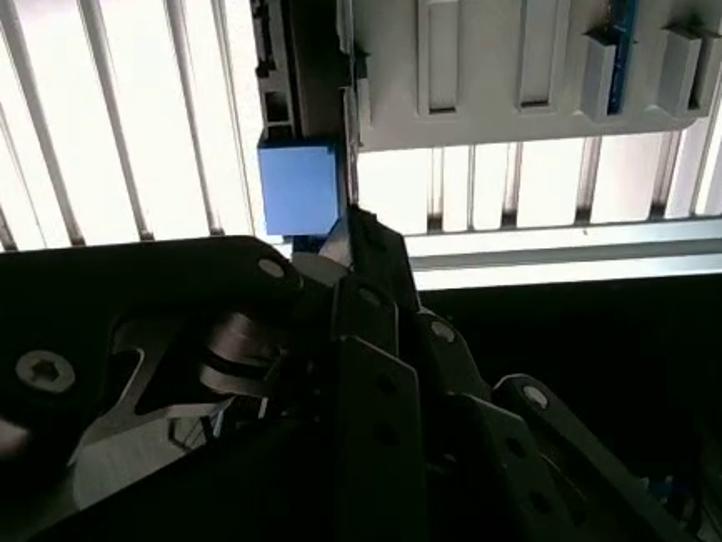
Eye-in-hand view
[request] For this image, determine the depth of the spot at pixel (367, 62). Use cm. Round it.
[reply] 31 cm
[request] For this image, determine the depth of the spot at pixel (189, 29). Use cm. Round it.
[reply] 31 cm
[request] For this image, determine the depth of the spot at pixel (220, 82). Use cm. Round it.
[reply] 32 cm
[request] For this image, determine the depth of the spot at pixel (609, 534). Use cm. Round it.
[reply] 10 cm
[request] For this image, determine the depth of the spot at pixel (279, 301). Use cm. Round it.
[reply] 11 cm
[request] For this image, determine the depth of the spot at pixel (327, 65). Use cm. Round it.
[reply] 17 cm
